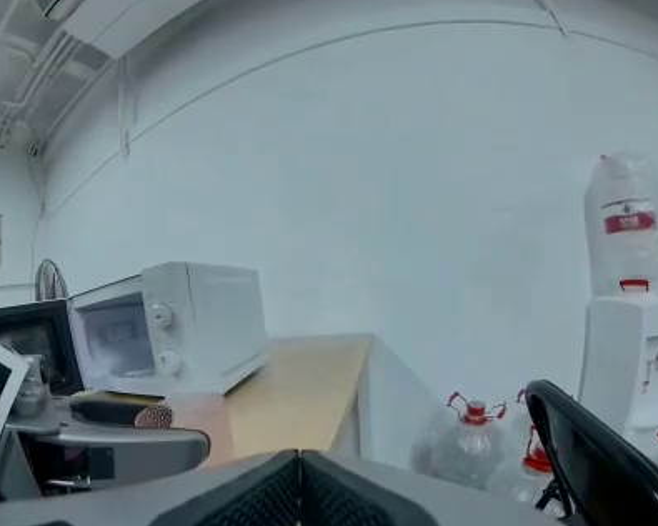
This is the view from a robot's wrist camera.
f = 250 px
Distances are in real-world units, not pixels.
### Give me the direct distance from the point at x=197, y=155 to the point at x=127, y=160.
67 cm.

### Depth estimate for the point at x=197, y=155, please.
122 cm.

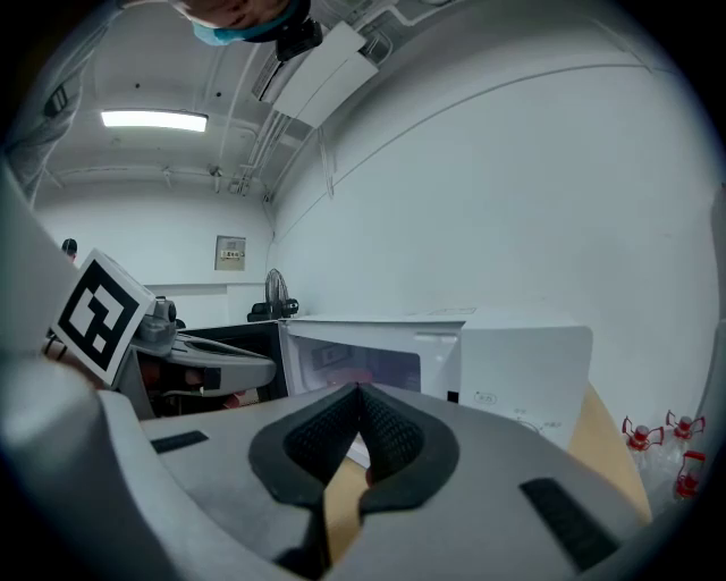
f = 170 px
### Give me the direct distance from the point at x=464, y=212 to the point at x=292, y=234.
191 cm.

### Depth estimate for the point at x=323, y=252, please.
148 cm.

